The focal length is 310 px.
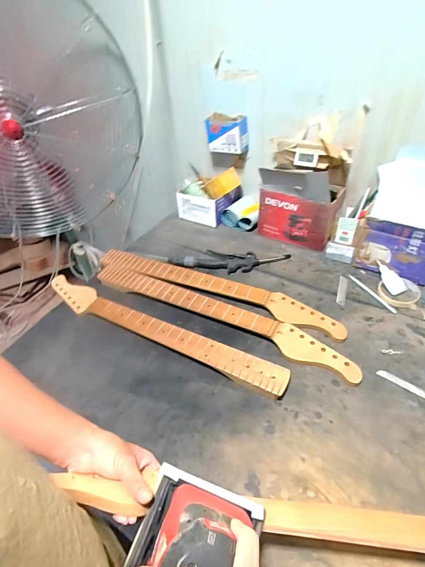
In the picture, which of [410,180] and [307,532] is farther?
[410,180]

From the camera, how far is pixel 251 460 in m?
0.489

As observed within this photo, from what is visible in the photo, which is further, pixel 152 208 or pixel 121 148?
pixel 152 208

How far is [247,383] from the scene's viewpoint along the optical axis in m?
0.573

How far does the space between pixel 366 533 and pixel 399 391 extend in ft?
0.866

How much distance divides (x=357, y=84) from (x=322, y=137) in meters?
0.126

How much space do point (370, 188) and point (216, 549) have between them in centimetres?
79.4

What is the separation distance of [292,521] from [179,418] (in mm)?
242

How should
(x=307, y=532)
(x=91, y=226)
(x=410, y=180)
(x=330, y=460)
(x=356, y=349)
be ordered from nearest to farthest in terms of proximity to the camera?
1. (x=307, y=532)
2. (x=330, y=460)
3. (x=356, y=349)
4. (x=410, y=180)
5. (x=91, y=226)

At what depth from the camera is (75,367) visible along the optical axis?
61.4 cm

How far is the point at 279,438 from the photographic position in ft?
1.674

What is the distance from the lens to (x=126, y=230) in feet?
5.055

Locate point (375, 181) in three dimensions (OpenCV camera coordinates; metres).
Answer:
(0.399, -0.249, 0.756)

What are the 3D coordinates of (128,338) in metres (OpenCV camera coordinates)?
(-0.183, 0.119, 0.669)

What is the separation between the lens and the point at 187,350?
62.7 cm

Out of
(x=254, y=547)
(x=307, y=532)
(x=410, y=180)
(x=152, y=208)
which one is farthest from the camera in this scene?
(x=152, y=208)

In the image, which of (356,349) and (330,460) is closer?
(330,460)

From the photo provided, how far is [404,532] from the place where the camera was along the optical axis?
1.183 feet

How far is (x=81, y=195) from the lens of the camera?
107.9cm

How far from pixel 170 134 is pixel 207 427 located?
902mm

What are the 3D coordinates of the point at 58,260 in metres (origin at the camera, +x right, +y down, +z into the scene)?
(-0.846, -0.128, 1.699)

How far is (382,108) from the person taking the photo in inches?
26.13

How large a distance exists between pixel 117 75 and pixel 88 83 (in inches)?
3.41
